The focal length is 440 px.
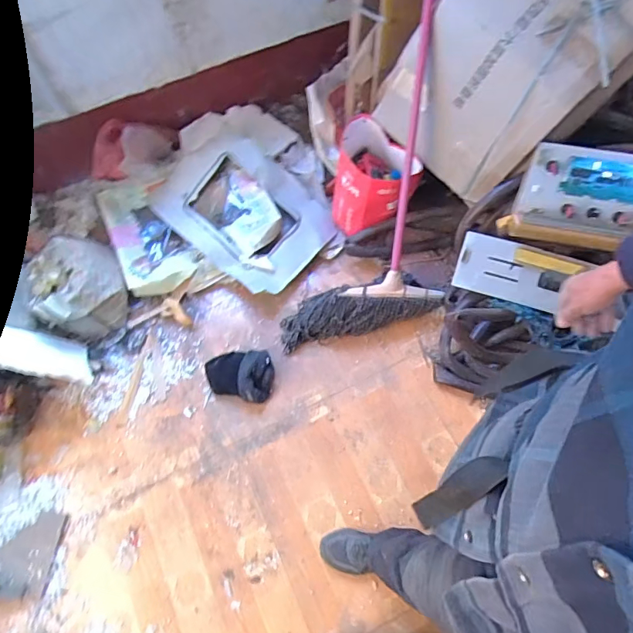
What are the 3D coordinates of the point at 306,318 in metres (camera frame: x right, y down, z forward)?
(-0.034, 0.006, 1.438)

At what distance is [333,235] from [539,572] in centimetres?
142.5

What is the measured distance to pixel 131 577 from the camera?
1228 millimetres

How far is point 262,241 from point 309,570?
1.028 meters

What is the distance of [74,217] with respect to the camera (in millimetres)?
1623

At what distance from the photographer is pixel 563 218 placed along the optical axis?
1.279 m

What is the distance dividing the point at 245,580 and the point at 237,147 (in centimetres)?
134.7

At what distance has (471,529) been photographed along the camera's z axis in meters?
0.428

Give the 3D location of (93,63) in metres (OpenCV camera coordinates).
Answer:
(-0.706, -0.798, 1.400)

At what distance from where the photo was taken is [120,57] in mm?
1421

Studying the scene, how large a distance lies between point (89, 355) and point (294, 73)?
125.2 cm

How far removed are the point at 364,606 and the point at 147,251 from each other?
49.82 inches

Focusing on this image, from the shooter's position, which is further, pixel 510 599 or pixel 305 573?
pixel 305 573

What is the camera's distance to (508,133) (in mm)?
1217

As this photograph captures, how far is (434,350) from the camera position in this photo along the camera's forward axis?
149.0cm

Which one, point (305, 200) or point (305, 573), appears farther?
point (305, 200)

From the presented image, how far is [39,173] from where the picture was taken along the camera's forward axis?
161.5 centimetres

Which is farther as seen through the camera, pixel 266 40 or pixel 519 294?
pixel 266 40

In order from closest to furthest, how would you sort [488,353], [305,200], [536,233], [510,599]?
[510,599] < [536,233] < [488,353] < [305,200]

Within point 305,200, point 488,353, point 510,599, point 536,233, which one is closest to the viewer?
point 510,599

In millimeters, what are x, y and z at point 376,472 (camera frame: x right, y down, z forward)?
(180, 469, 1331)

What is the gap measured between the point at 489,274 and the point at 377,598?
38.49 inches

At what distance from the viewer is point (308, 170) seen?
1.672m
